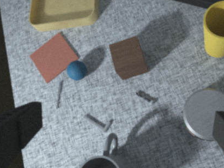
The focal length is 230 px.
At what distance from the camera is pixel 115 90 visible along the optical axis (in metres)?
0.451

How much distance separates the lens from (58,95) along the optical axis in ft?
1.575

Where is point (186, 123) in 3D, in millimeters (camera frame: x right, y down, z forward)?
(121, 64, 364)

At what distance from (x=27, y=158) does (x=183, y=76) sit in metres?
0.341

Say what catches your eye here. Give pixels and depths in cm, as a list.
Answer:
- bolt (145, 98): 42.2 cm
- cube (128, 58): 40.3 cm
- ball (76, 70): 44.6 cm
- mug (105, 164): 41.1 cm
- can (205, 111): 35.7 cm
- hex key (97, 125): 43.5 cm

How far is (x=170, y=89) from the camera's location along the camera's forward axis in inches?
16.50

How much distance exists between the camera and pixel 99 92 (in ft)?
1.509

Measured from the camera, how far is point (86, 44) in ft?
1.644

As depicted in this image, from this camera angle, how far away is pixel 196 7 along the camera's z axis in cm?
45.1

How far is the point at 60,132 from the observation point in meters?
0.459

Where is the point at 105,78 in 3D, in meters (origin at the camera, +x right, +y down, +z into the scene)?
(-0.013, -0.010, 0.464)

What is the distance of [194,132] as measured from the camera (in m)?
0.354
